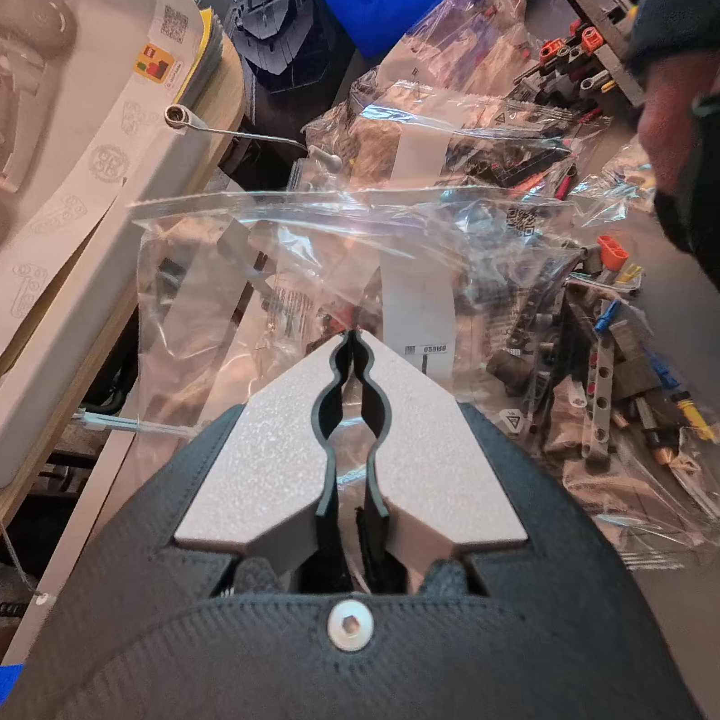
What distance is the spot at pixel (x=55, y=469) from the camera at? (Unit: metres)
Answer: 2.012 metres
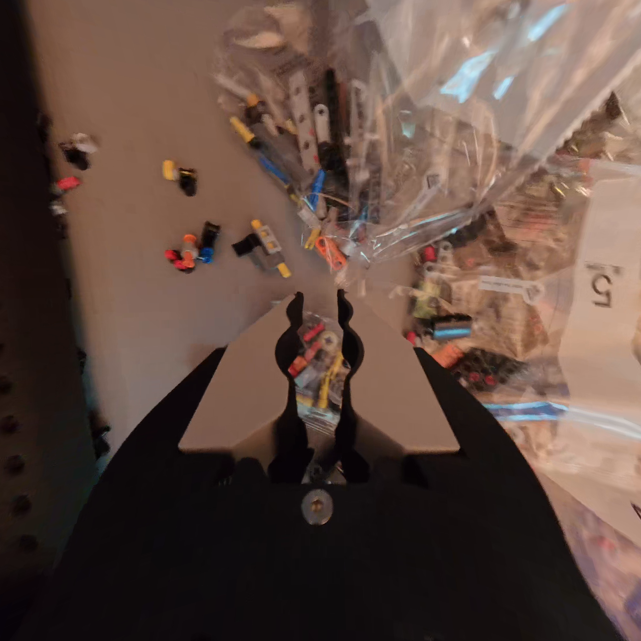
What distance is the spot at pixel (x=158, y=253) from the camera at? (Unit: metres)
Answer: 0.171 metres
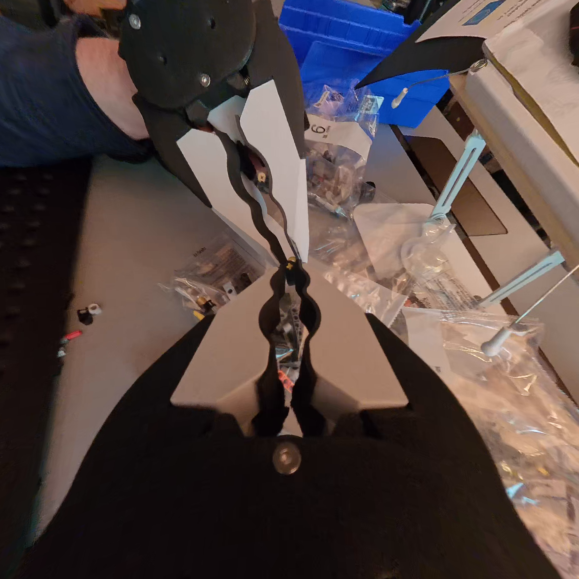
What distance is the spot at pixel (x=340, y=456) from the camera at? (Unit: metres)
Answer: 0.050 metres
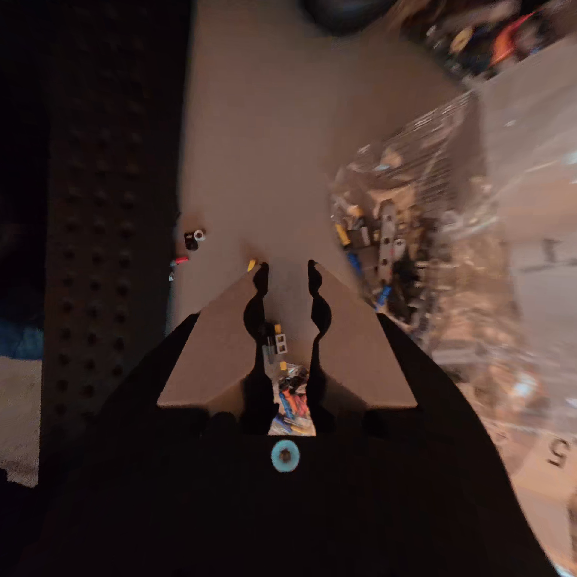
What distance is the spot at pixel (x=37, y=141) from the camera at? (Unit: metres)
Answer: 0.242 metres
